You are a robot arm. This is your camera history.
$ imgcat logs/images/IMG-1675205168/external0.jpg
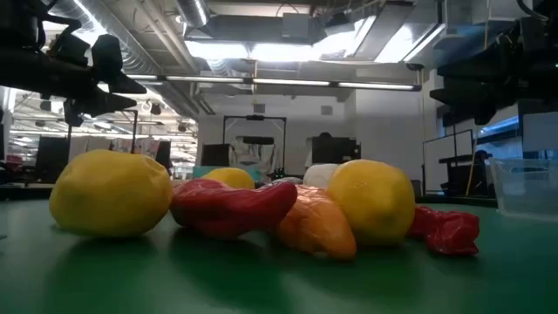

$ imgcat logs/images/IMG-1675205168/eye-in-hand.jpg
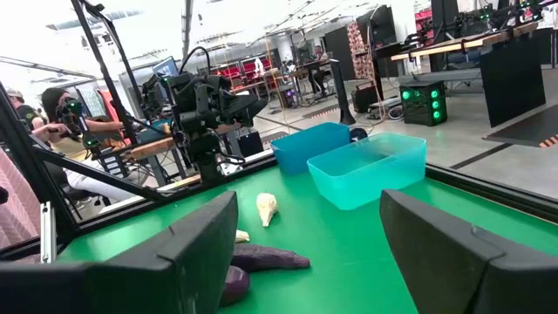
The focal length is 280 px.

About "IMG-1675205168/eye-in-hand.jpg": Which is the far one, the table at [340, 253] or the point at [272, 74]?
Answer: The point at [272, 74].
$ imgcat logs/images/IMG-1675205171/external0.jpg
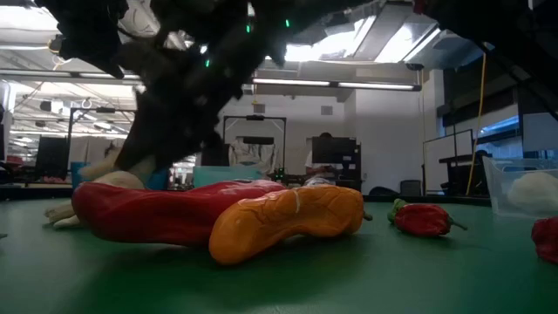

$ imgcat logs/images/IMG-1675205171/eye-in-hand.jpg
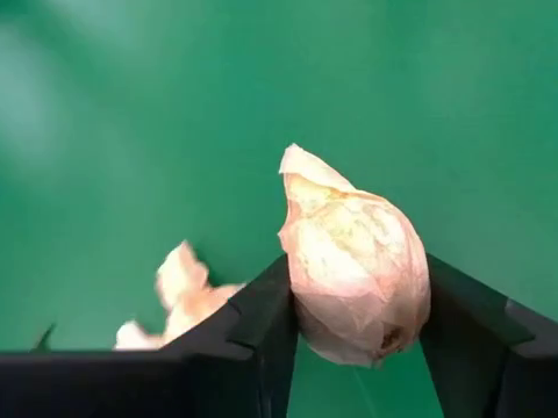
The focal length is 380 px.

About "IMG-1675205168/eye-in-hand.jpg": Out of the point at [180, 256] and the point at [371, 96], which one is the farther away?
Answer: The point at [371, 96].
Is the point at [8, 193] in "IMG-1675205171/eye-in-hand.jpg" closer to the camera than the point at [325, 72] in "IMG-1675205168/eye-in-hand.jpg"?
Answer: Yes.
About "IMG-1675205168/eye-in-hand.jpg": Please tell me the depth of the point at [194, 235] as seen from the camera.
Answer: 7 centimetres.
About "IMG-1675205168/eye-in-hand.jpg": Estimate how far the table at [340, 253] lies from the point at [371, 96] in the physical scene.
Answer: 413 centimetres.
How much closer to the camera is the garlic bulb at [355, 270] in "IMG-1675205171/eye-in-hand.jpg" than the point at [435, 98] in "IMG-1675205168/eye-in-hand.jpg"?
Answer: 305 centimetres.
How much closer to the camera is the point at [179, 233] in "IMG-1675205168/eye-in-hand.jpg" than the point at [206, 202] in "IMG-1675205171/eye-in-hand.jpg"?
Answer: 11 centimetres.
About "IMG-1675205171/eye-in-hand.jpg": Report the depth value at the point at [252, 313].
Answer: 7 centimetres.
